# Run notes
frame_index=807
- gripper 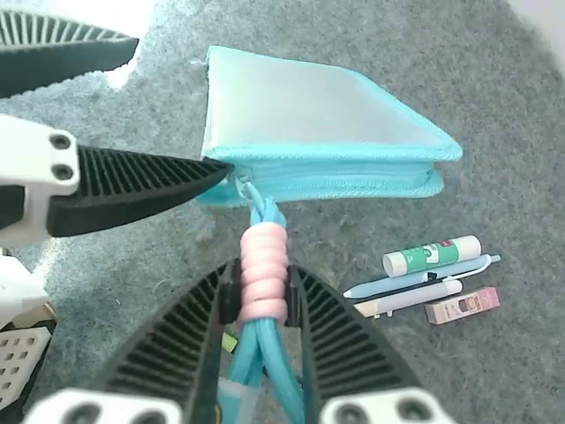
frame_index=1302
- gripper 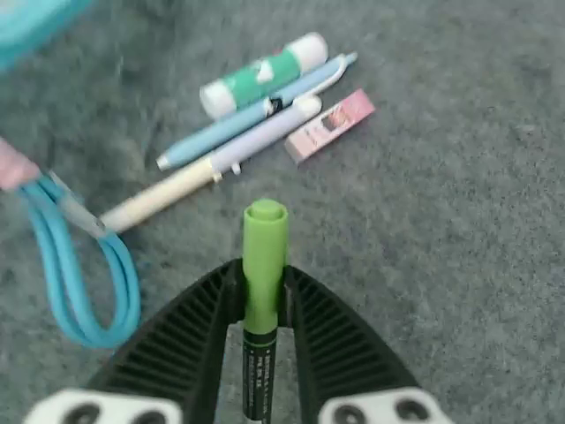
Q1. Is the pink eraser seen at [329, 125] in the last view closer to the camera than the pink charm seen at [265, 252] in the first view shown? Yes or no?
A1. No.

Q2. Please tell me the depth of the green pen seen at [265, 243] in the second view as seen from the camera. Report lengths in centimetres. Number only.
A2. 12.3

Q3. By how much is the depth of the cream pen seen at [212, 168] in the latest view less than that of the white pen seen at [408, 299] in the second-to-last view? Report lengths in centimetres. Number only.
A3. 11.4

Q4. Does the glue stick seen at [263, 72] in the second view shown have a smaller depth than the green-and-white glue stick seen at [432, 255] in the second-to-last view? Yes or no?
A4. Yes.

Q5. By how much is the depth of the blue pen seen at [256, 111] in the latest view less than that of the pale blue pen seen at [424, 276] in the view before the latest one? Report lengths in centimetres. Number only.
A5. 10.6

